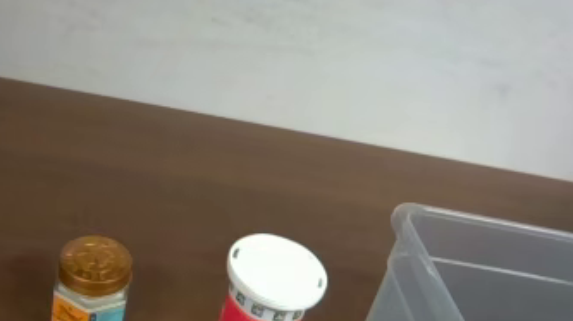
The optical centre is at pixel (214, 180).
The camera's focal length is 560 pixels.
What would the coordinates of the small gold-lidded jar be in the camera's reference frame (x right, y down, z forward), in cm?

(-6.3, 4.2, 30.0)

